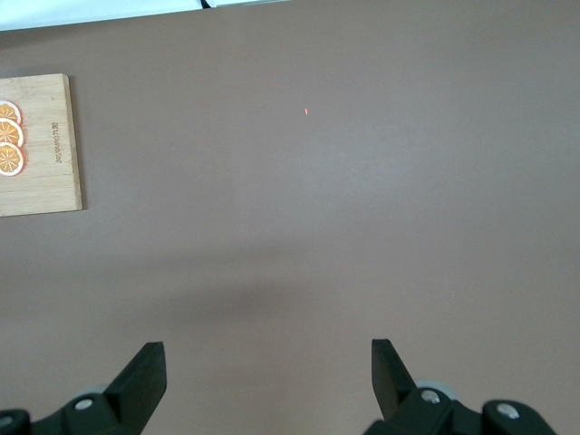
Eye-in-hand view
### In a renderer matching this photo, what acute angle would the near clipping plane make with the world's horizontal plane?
4 deg.

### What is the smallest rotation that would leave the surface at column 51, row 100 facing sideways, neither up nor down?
87 deg.

